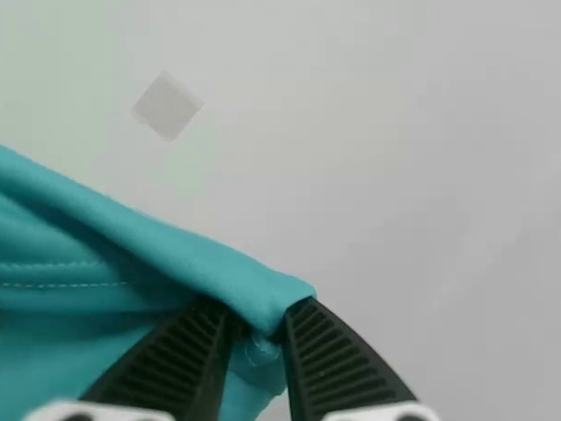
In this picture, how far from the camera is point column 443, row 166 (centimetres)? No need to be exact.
56
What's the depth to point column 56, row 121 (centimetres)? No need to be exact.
48
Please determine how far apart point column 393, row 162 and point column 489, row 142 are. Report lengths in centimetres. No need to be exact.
14
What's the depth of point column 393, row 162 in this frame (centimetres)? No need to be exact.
56
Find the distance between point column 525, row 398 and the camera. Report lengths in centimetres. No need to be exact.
59
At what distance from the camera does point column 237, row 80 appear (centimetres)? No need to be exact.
52
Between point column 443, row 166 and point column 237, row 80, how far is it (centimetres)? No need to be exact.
30
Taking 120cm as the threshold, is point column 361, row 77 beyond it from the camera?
No.
